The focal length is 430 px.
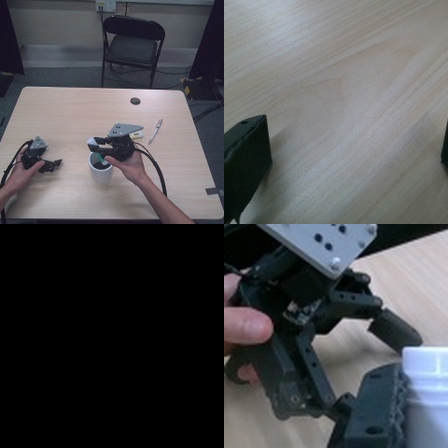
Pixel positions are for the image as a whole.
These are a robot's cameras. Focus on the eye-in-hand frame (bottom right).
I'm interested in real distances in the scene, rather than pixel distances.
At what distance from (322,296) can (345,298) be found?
56 mm

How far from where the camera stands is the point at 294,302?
10.89 inches

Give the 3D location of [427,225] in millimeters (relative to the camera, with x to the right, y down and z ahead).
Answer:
(190, -228, 888)

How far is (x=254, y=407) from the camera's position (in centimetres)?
34.2

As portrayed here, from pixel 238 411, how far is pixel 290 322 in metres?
0.10

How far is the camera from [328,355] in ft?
1.23

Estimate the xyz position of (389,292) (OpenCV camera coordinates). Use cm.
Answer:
(5.5, -4.4, 43.5)

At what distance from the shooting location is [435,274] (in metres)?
0.44

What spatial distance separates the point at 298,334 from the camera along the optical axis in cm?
28.4

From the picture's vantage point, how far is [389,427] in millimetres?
75

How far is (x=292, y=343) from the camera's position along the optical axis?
280mm

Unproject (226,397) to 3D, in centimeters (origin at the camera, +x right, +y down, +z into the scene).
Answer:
(-8.4, 4.9, 35.9)

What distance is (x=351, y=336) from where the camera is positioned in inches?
15.35

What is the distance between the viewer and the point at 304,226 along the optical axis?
0.830ft
